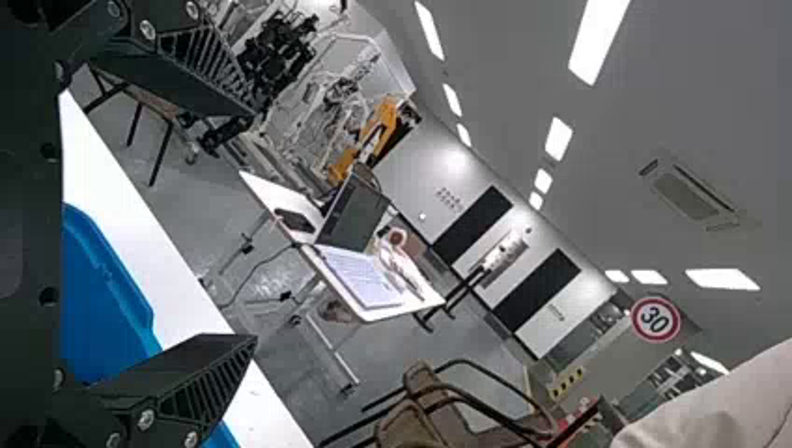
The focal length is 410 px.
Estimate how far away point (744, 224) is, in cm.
330.3
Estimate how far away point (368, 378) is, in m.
2.495
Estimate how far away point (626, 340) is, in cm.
698.9
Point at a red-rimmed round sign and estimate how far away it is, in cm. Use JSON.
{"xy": [656, 316], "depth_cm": 414.0}
